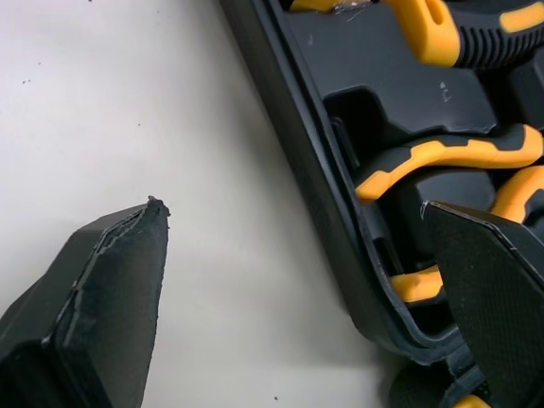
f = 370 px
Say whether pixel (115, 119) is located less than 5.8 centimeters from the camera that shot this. No
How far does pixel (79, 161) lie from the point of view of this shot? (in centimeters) The depth is 10.9 centimeters.
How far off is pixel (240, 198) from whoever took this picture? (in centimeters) Its depth is about 12.0 centimeters.
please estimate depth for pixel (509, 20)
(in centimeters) Maybe 13.7 centimeters.
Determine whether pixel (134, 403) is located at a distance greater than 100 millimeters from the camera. No
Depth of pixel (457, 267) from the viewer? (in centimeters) Close to 8.4 centimeters.
